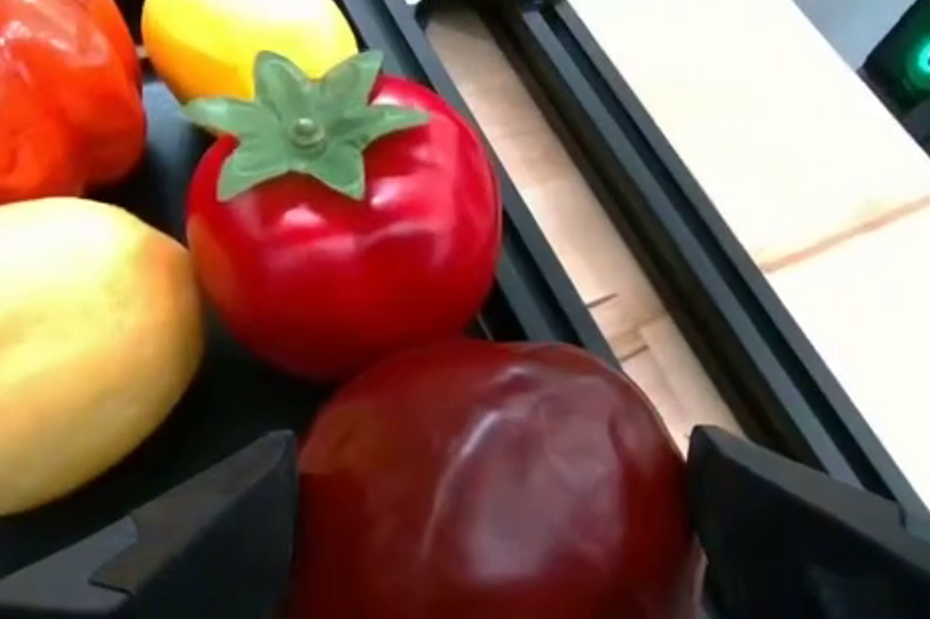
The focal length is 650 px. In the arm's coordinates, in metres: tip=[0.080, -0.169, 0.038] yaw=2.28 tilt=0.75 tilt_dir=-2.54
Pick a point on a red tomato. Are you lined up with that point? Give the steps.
Red tomato: pixel (340, 216)
Spot straight below the gripper: (504, 459)
Gap right in the picture: about -0.030 m
Gap up in the picture: about 0.045 m
Picture right, in the arm's axes = (cos(yaw), sin(yaw)) = (cos(2.28), sin(2.28)) = (-0.651, 0.759)
Picture up, in the arm's axes = (-sin(yaw), cos(yaw)) = (-0.759, -0.651)
Move = gap right * picture right + gap up * picture up = -0.030 * (-0.651, 0.759) + 0.045 * (-0.759, -0.651) = (-0.015, -0.052) m
Target = tip + move = (0.080, -0.169) + (-0.015, -0.052) = (0.065, -0.221) m
Distance to move = sqrt((-0.015)^2 + (-0.052)^2) = 0.054 m
Lined up (within 0.02 m)? 0.054 >= 0.02, so no
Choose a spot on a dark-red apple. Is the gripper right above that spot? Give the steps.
Dark-red apple: pixel (479, 519)
Spot straight below the gripper: (504, 459)
Gap right in the picture: about -0.006 m
Gap up in the picture: about -0.012 m
Picture right, in the arm's axes = (cos(yaw), sin(yaw)) = (cos(2.28), sin(2.28)) = (-0.651, 0.759)
Picture up, in the arm's axes = (-sin(yaw), cos(yaw)) = (-0.759, -0.651)
Move = gap right * picture right + gap up * picture up = -0.006 * (-0.651, 0.759) + (-0.012) * (-0.759, -0.651) = (0.013, 0.003) m
Target = tip + move = (0.080, -0.169) + (0.013, 0.003) = (0.093, -0.166) m
Distance to move = sqrt(0.013^2 + 0.003^2) = 0.013 m
Lined up (within 0.02 m)? 0.013 < 0.02, so yes
